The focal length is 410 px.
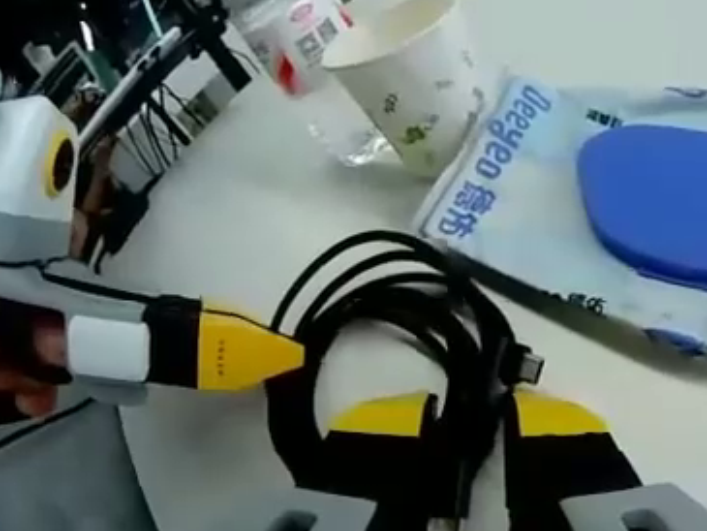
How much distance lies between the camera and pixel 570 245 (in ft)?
0.439

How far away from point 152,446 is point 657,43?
1.355ft

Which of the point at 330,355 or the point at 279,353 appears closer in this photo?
the point at 279,353

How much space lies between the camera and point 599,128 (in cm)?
15.2

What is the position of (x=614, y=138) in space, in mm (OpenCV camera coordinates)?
(109, -53, 141)

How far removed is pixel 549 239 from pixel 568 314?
0.100 ft

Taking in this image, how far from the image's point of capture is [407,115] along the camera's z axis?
0.172 meters

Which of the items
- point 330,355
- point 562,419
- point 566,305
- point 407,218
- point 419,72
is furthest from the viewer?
point 407,218

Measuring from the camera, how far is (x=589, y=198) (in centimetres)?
13.3

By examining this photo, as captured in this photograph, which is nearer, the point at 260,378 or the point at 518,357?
the point at 518,357

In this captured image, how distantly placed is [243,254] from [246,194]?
77mm

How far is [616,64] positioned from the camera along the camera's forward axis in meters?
0.178

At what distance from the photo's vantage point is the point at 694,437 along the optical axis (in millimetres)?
81

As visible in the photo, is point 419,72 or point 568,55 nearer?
point 419,72

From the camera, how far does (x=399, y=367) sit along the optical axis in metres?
0.159

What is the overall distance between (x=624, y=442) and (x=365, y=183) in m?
0.198

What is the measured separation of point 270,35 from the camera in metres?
0.191

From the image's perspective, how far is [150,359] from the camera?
0.449ft

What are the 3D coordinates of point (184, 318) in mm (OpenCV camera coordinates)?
(-65, 21, 145)

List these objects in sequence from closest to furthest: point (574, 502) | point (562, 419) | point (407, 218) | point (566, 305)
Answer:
point (574, 502) < point (562, 419) < point (566, 305) < point (407, 218)

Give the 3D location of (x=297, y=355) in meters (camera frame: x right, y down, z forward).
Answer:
(-0.024, 0.037, 0.165)

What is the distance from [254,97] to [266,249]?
1.129 ft

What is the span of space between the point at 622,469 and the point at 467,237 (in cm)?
11.3
